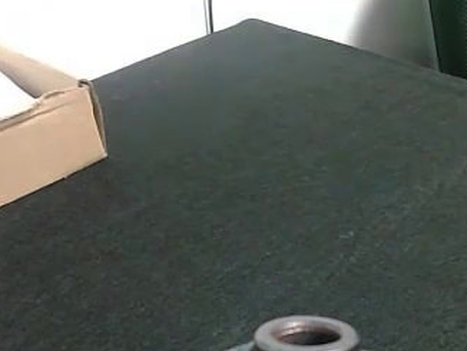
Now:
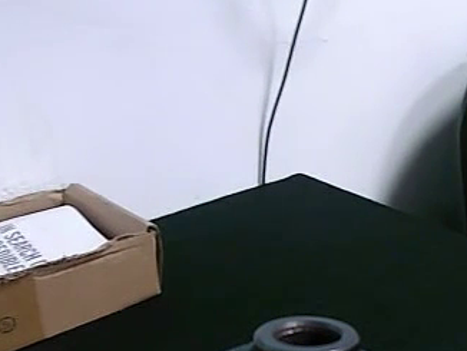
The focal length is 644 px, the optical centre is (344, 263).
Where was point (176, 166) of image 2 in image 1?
[110, 16]
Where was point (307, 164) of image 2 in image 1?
[259, 6]
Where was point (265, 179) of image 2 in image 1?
[213, 26]
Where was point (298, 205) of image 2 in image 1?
[253, 54]
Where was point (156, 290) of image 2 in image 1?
[101, 153]
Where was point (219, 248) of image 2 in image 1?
[168, 105]
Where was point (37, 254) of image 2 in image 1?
out of view
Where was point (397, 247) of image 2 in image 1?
[363, 88]
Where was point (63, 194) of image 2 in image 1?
out of view
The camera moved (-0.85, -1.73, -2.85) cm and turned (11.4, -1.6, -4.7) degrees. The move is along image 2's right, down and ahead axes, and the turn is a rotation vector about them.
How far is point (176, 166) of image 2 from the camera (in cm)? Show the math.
Same point in image 1: (110, 16)
Lens distortion: small
Corrected for the turn = (110, 16) rotated by (-11.4, 1.6, 4.7) degrees = (157, 140)
Disparity in y = 140 - 166 = -26 px
Pixels from centre = 140 - 263 = -123 px
Depth = (focal length · move down - pixels from centre · move ahead) / disparity = (644 · (-1.73) - (-123) · (-2.85)) / (-26) = (-1114.12 - 350.55) / (-26) = -1464.67 / (-26) = 56.3 cm
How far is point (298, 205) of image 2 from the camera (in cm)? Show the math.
Same point in image 1: (253, 54)
Lens distortion: small
Corrected for the turn = (253, 54) rotated by (-11.4, 1.6, 4.7) degrees = (286, 183)
Disparity in y = 183 - 205 = -22 px
Pixels from centre = 183 - 263 = -80 px
Depth = (focal length · move down - pixels from centre · move ahead) / disparity = (644 · (-1.73) - (-80) · (-2.85)) / (-22) = (-1114.12 - 228) / (-22) = -1342.12 / (-22) = 61.0 cm
